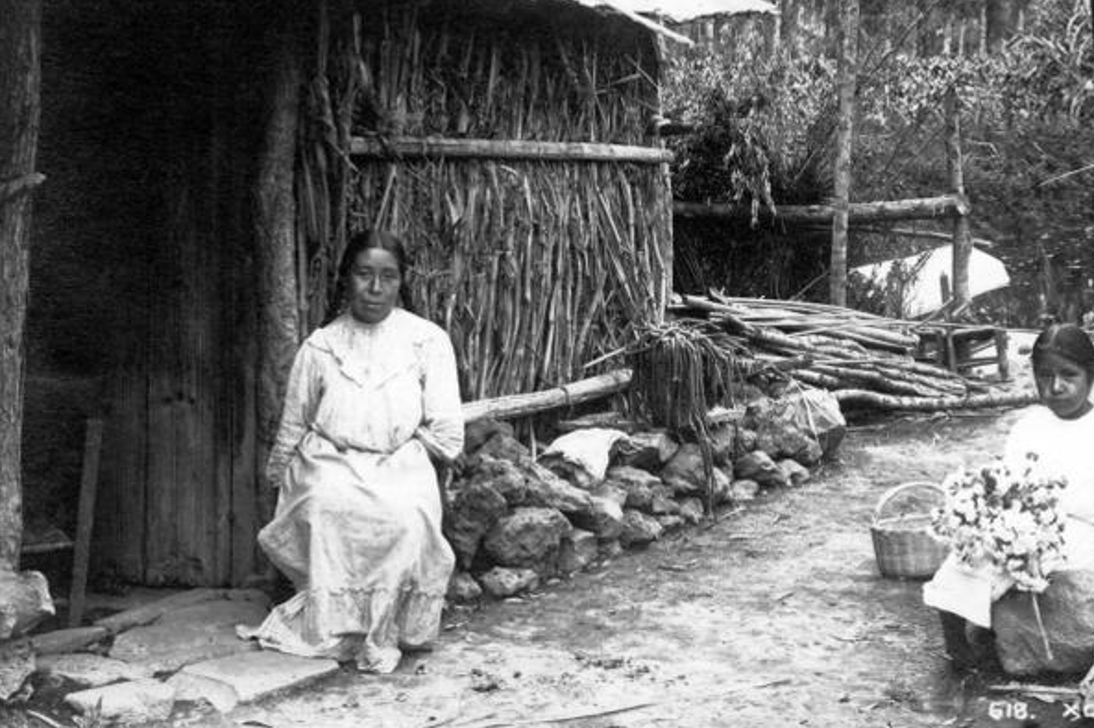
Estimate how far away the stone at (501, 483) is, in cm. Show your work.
Endpoints: (467, 465), (526, 491)
Actual size ≈ 27.7 cm
Size in the image = √((526 - 467)² + (491 - 465)²) = 64 px
Focal length ≈ 1300 px
Depth = focal length · actual size / size in the image = 1300 · 27.7 / 64 = 562.7 cm
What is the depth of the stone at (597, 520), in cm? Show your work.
Endpoints: (577, 518), (624, 518)
Actual size ≈ 21.3 cm
Size in the image = 624 - 577 = 47 px
Depth = focal length · actual size / size in the image = 1300 · 21.3 / 47 = 589.1 cm
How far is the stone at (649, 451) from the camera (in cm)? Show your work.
Endpoints: (615, 451), (677, 451)
Actual size ≈ 31.4 cm
Size in the image = 677 - 615 = 62 px
Depth = focal length · actual size / size in the image = 1300 · 31.4 / 62 = 658.4 cm
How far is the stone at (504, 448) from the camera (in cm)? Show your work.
Endpoints: (477, 446), (530, 462)
Actual size ≈ 25.5 cm
Size in the image = √((530 - 477)² + (462 - 446)²) = 55 px
Depth = focal length · actual size / size in the image = 1300 · 25.5 / 55 = 602.7 cm
